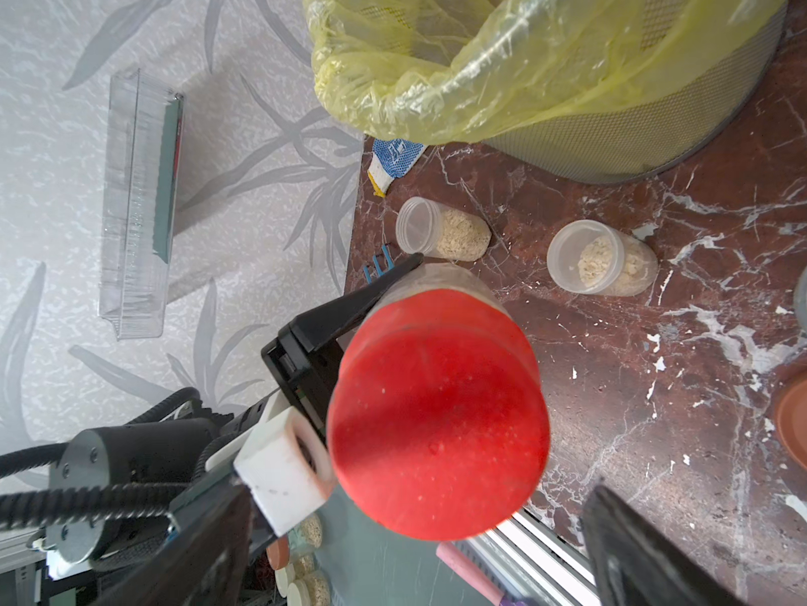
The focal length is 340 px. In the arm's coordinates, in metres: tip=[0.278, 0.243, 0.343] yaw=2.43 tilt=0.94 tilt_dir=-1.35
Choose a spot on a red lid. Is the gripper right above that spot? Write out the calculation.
Red lid: at (438, 411)
Going straight down, the gripper lands at: (417, 499)
Gap right in the image: about 0.007 m
Gap up in the image: about 0.024 m
Image right, in the arm's axes = (cos(yaw), sin(yaw)) = (cos(2.43), sin(2.43)) = (-0.757, 0.653)
Image up, in the arm's axes = (-sin(yaw), cos(yaw)) = (-0.653, -0.757)
Move = gap right * image right + gap up * image up = 0.007 * (-0.757, 0.653) + 0.024 * (-0.653, -0.757) = (-0.021, -0.014) m
Target = tip + move = (0.278, 0.243) + (-0.021, -0.014) = (0.257, 0.229) m
Length of the move = sqrt((-0.021)^2 + (-0.014)^2) = 0.025 m
Lined up (within 0.02 m)? 0.025 >= 0.02, so no
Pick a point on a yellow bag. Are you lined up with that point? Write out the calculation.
Yellow bag: at (431, 72)
Going straight down, the gripper lands at: (417, 499)
Gap right in the image: about -0.038 m (measured parallel to the ground, though from here the point appears right of the landing spot)
Gap up in the image: about 0.153 m
Image right, in the arm's axes = (cos(yaw), sin(yaw)) = (cos(2.43), sin(2.43)) = (-0.757, 0.653)
Image up, in the arm's axes = (-sin(yaw), cos(yaw)) = (-0.653, -0.757)
Move = gap right * image right + gap up * image up = -0.038 * (-0.757, 0.653) + 0.153 * (-0.653, -0.757) = (-0.071, -0.141) m
Target = tip + move = (0.278, 0.243) + (-0.071, -0.141) = (0.207, 0.102) m
Length of the move = sqrt((-0.071)^2 + (-0.141)^2) = 0.158 m
Lined up (within 0.02 m)? 0.158 >= 0.02, so no
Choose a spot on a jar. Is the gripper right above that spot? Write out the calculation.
Jar: at (438, 230)
Going straight down, the gripper lands at: (417, 499)
Gap right in the image: about -0.208 m (measured parallel to the ground, though from here the point appears right of the landing spot)
Gap up in the image: about 0.144 m
Image right, in the arm's axes = (cos(yaw), sin(yaw)) = (cos(2.43), sin(2.43)) = (-0.757, 0.653)
Image up, in the arm's axes = (-sin(yaw), cos(yaw)) = (-0.653, -0.757)
Move = gap right * image right + gap up * image up = -0.208 * (-0.757, 0.653) + 0.144 * (-0.653, -0.757) = (0.063, -0.245) m
Target = tip + move = (0.278, 0.243) + (0.063, -0.245) = (0.341, -0.002) m
Length of the move = sqrt(0.063^2 + (-0.245)^2) = 0.253 m
Lined up (within 0.02 m)? 0.253 >= 0.02, so no
